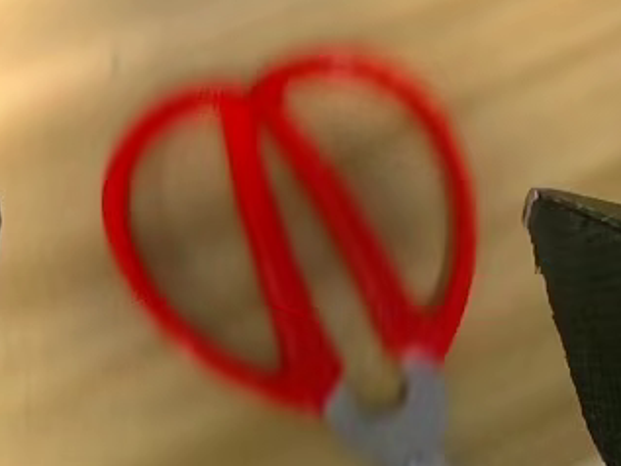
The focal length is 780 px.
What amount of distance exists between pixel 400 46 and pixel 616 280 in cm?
13.4

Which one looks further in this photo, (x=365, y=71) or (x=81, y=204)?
(x=365, y=71)

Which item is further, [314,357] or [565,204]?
[314,357]

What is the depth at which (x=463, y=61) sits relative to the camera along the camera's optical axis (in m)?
0.212

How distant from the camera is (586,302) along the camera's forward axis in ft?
0.313

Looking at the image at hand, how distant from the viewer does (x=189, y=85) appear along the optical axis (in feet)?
0.649

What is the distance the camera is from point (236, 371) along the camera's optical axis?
0.569 ft

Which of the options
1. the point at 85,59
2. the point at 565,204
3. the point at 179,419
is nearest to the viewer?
the point at 565,204

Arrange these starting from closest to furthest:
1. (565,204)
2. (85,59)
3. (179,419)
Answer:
(565,204)
(179,419)
(85,59)

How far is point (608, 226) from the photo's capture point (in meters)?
0.090

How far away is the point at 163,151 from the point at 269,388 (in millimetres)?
63

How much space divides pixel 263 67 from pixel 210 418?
0.296 ft

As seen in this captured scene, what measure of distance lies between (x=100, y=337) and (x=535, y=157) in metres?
0.117

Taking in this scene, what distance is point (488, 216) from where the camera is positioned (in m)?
0.197

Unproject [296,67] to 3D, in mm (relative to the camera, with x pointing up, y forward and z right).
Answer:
(43, 201, -4)

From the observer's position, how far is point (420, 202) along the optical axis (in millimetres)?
196

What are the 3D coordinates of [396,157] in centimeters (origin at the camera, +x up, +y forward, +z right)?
(1.9, 19.9, 2.1)

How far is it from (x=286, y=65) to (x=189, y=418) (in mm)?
91

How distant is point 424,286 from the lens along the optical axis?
189mm

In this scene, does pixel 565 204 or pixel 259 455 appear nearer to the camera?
pixel 565 204

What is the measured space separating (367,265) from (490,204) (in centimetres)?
3.7

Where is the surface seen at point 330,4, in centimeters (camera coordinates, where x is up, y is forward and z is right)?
(6.3, 21.3, 0.5)

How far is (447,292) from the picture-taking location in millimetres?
187
